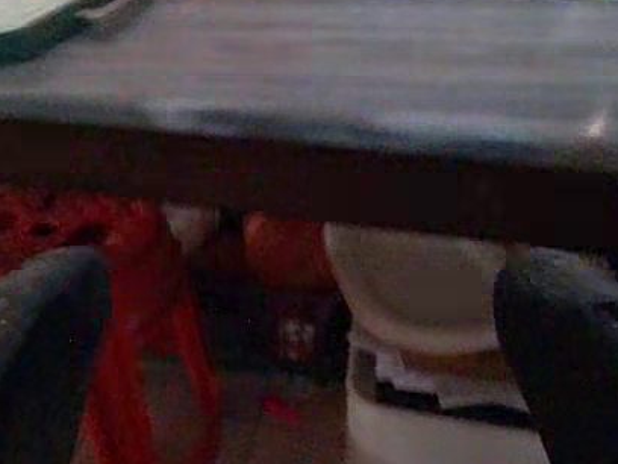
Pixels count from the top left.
Am I right that pixel <71, 56> is closer to the camera than pixel <229, 29>, or not? Answer: yes
Say the depth of pixel <14, 155>. Give it in mm. A rough figure will do. Answer: 389 mm from the camera.
What depth does the camera see pixel <105, 18> at in mm? A rough figure will do. Answer: That's 474 mm.
Hey, which is nearer the camera, pixel <49, 358> or pixel <284, 410>? Answer: The closer one is pixel <49, 358>.
Is pixel <462, 250> less than 2000 mm away from where the picture was taken? Answer: yes
